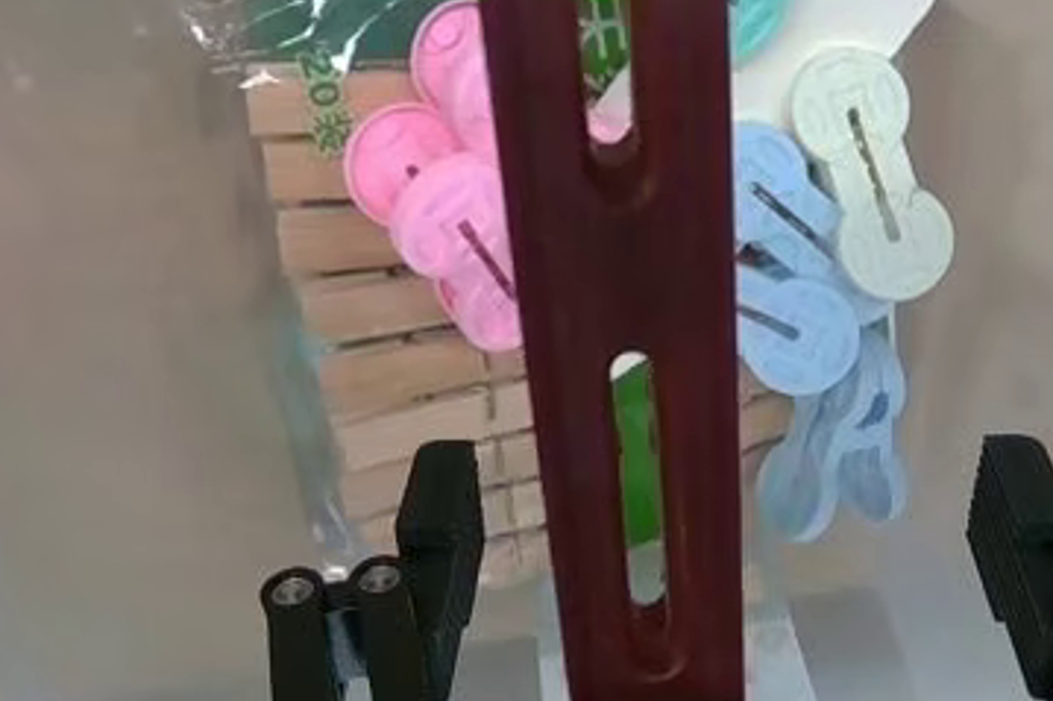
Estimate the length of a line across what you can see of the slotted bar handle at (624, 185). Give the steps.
Actual span: about 2.0 cm
Edge pixels: (505, 190), (728, 182)
Span in pixels = sqrt((728 - 505)^2 + (190 - 182)^2) = 223 px
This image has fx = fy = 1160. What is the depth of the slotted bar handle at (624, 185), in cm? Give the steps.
Depth = focal length * actual span / span in pixels = 1160 * 2.0 / 223 = 10.4 cm
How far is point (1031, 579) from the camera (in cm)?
15.7
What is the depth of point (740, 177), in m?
0.241
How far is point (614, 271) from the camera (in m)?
0.109
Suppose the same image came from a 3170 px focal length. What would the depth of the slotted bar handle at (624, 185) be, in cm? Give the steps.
Depth = focal length * actual span / span in pixels = 3170 * 2.0 / 223 = 28.4 cm
